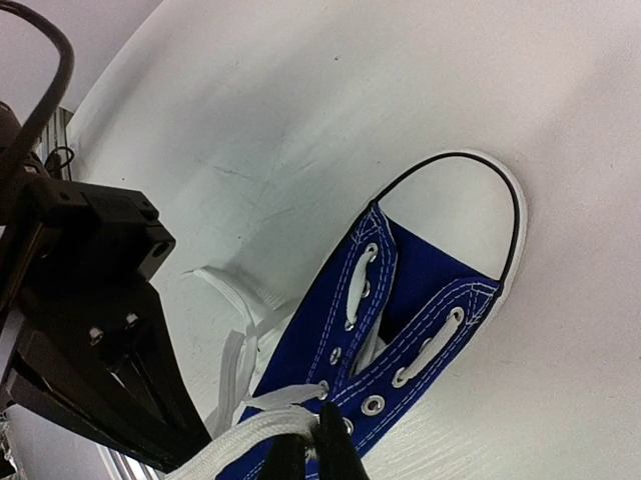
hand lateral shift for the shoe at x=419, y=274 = Right: 44 mm
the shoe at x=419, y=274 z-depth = 147 mm
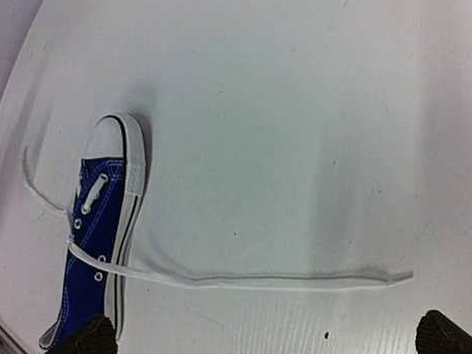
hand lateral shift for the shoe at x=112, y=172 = Left: 148 mm
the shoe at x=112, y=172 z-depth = 311 mm
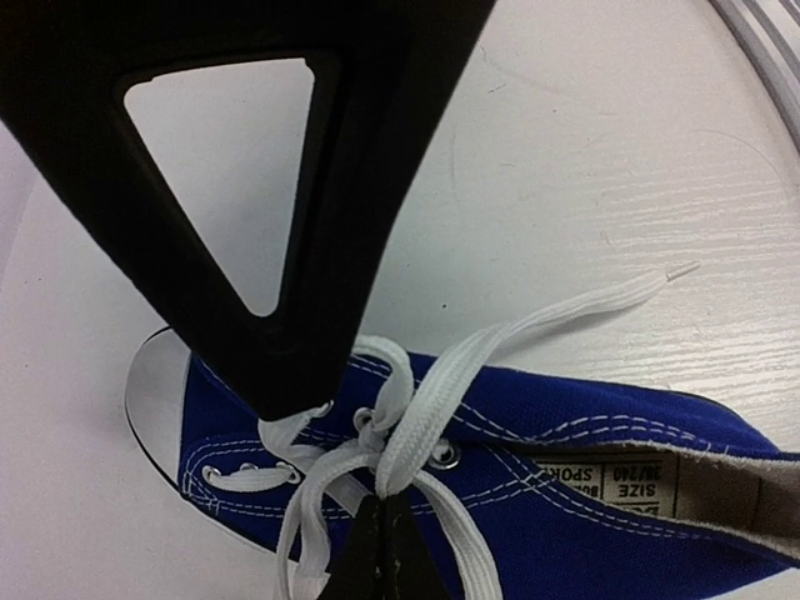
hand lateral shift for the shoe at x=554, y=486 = Right: 42 mm
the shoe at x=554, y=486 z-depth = 95 mm
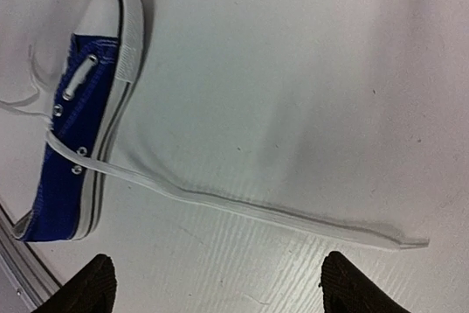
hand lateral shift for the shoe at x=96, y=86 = Left: 101 mm
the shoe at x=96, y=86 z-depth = 230 mm
